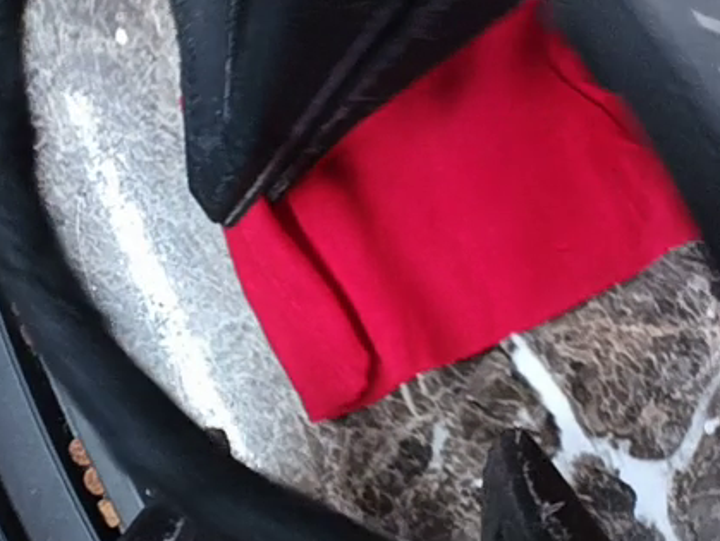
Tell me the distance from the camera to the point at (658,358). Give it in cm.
Around 13.4 centimetres.
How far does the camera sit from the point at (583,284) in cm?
13.3 centimetres from the camera.
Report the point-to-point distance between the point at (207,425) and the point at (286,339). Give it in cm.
Roughly 3.0 centimetres.
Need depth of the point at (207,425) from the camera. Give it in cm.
13.4 centimetres from the camera.
